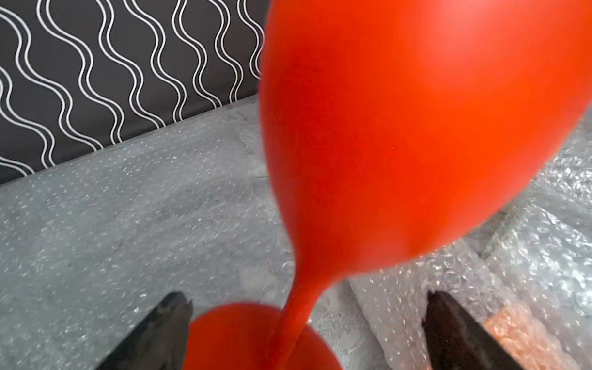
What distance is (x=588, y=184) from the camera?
0.762ft

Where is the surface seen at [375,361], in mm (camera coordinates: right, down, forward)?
(60, 118, 259)

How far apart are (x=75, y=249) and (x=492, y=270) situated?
357 mm

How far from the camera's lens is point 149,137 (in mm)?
415

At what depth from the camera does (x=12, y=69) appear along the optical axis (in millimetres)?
338

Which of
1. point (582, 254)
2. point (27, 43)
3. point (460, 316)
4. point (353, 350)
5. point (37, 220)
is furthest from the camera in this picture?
point (37, 220)

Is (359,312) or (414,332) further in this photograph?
(359,312)

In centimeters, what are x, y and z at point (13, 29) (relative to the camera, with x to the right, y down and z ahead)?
(-27.6, -14.4, 31.3)

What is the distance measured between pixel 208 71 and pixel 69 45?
146 mm

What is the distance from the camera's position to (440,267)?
0.21 metres

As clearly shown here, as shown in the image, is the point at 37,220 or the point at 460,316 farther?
the point at 37,220

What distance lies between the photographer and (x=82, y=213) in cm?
35.9

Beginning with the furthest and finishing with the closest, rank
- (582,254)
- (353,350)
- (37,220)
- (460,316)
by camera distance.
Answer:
1. (37,220)
2. (353,350)
3. (582,254)
4. (460,316)

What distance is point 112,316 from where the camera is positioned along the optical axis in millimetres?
296

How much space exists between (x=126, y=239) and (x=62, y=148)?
17.2 cm

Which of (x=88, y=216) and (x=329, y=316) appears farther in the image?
(x=88, y=216)

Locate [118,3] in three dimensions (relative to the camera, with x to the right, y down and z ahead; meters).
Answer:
(-0.185, -0.178, 0.325)

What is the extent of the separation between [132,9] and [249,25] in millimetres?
129

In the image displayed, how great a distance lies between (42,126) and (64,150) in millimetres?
37

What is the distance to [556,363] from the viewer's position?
0.17 meters

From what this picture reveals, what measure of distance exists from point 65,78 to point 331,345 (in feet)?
1.22

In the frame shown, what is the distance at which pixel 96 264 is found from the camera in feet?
1.07

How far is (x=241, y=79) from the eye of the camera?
0.43 meters
